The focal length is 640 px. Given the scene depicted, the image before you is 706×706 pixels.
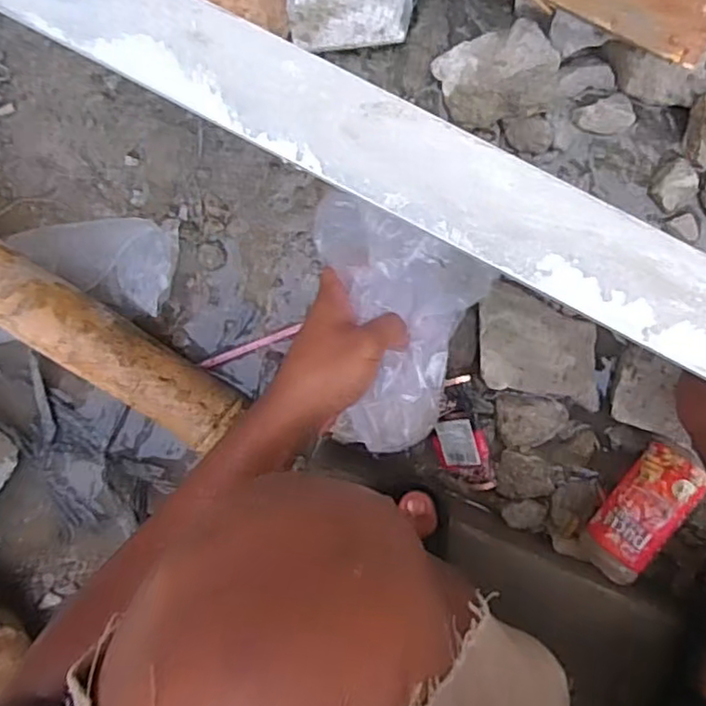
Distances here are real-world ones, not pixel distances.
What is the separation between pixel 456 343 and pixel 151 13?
1.155 feet

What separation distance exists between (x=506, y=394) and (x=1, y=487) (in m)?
0.52

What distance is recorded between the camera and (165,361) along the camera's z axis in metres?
0.60

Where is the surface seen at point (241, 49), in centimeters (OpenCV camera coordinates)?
(-5.3, -14.7, 30.8)

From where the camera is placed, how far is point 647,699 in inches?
20.49

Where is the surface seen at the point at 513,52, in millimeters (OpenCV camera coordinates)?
(128, -238, 491)

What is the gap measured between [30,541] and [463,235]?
609 mm

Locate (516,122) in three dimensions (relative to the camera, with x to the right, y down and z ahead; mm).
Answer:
(140, -197, 530)

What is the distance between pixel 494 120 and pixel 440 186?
0.27 metres

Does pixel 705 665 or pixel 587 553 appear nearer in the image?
pixel 705 665

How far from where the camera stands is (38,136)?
64.7 centimetres

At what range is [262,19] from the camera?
1.852 ft

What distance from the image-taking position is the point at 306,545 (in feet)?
0.65

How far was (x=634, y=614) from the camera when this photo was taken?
525 millimetres

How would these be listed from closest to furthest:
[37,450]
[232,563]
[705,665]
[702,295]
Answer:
[232,563] < [702,295] < [705,665] < [37,450]

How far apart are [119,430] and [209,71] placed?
45.0cm

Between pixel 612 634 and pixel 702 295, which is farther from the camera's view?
pixel 612 634

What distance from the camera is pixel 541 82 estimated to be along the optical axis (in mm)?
494

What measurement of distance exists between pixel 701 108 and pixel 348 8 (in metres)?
0.29

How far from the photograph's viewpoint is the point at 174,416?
0.60m

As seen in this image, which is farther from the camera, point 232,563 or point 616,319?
point 616,319

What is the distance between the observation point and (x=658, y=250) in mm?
285

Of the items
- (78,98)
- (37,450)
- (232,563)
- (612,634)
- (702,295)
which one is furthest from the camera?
(37,450)
